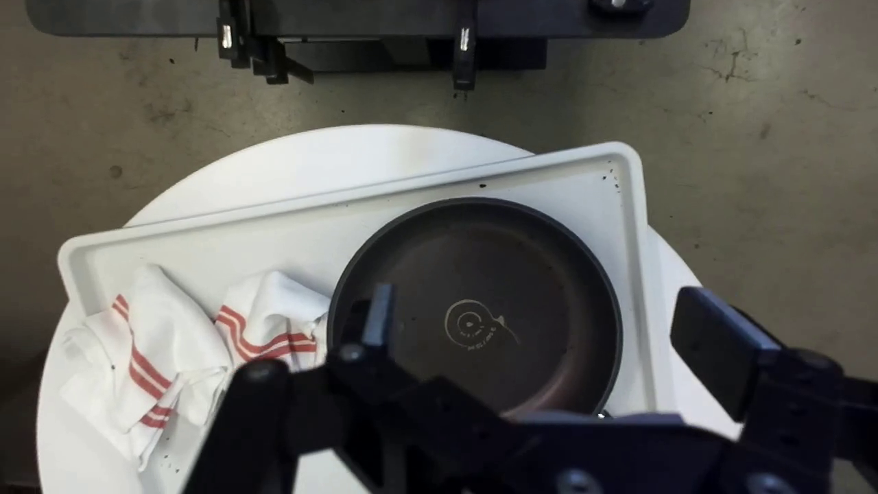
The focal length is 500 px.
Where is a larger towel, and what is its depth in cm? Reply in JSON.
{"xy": [157, 328], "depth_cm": 56.7}
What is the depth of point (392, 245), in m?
0.56
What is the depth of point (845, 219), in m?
1.27
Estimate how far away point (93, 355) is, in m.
0.57
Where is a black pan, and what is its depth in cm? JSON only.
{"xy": [466, 261], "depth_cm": 57.2}
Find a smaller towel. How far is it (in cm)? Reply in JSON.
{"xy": [274, 302], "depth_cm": 51.5}
